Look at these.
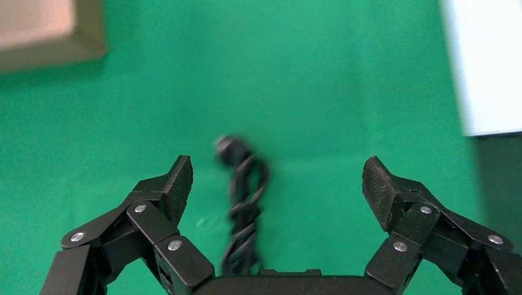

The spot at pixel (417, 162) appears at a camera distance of 301 mm.
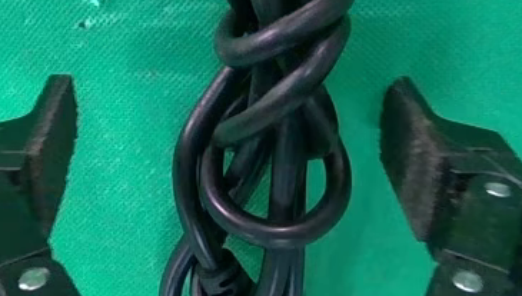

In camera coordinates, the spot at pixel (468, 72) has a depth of 179 mm.
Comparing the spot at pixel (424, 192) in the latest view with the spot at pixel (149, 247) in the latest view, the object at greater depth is the spot at pixel (149, 247) in the latest view.
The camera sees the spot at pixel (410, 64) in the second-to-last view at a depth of 308 mm.
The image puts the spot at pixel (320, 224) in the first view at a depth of 299 mm.
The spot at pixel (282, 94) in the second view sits 136 mm from the camera.
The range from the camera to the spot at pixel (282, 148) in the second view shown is 151 mm.
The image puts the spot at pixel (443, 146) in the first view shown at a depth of 302 mm.
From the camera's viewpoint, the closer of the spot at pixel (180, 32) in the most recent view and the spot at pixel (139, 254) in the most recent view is the spot at pixel (180, 32) in the most recent view.
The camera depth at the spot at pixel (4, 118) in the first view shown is 327 mm.
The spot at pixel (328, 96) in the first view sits 310 mm from the camera.
